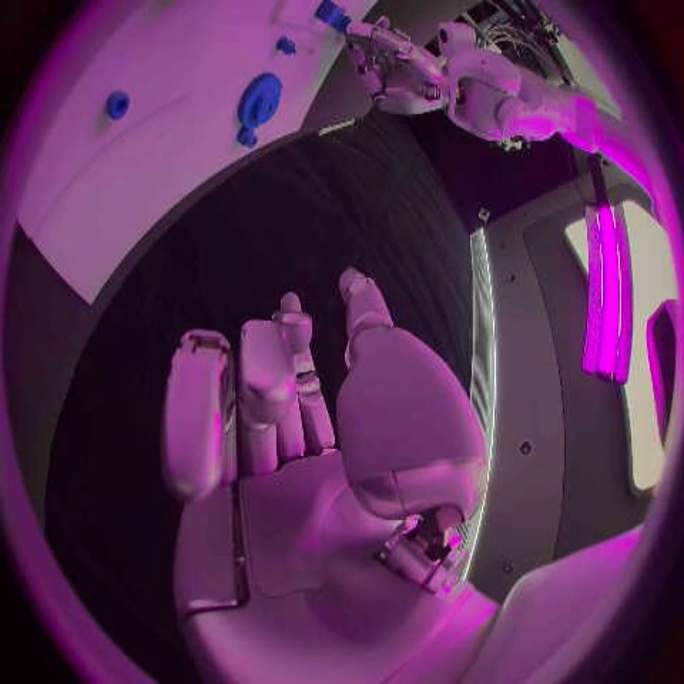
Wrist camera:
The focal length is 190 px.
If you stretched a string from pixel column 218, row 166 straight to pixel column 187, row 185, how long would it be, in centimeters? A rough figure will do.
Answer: 5
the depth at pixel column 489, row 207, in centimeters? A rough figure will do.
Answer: 191
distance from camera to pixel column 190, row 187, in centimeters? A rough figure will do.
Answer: 15
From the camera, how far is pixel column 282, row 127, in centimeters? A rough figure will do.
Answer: 23
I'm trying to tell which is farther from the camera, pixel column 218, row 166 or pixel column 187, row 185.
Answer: pixel column 218, row 166
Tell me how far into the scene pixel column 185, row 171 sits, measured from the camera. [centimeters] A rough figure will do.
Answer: 13
